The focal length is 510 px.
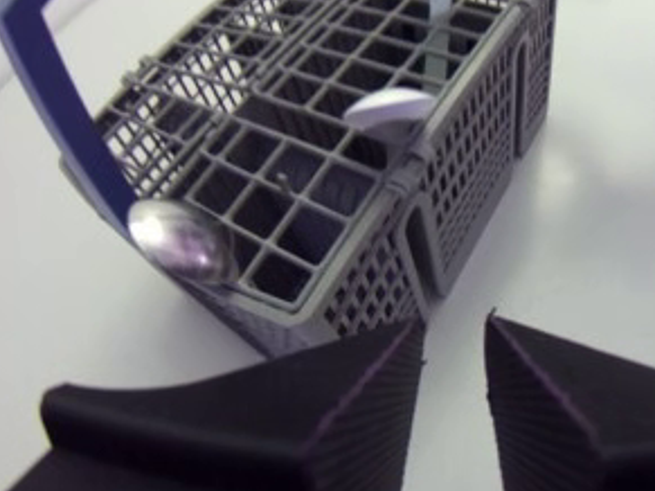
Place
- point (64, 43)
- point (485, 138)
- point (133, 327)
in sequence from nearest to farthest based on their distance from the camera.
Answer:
point (485, 138), point (133, 327), point (64, 43)

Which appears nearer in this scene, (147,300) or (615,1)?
(147,300)

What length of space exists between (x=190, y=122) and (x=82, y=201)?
24.0cm

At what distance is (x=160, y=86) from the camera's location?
0.20 metres

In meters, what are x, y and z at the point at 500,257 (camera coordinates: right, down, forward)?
(0.090, 0.007, 0.255)

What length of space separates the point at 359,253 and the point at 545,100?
7.42 inches

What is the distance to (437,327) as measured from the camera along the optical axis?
0.25m

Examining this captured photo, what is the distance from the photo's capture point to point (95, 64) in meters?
0.48

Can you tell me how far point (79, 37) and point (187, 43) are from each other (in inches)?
17.29

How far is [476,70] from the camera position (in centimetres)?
17.3

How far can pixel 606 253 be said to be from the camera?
23.7 cm

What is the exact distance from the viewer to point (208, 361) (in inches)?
10.80

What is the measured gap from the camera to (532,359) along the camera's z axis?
70mm

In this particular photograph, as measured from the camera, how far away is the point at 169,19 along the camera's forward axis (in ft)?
1.59

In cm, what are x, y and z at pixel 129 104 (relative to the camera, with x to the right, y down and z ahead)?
(-8.6, -5.6, 19.9)

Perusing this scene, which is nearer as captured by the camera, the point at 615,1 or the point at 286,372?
the point at 286,372

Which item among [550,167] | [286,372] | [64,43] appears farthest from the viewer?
[64,43]

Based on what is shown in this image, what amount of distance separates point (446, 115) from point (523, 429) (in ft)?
0.40

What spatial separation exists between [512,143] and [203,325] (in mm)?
198

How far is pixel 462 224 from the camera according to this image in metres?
0.23

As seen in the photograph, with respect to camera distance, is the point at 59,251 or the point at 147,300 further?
the point at 59,251

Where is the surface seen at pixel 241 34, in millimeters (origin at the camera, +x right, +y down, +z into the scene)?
(-40, -88, 205)

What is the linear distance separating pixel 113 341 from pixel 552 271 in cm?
26.1
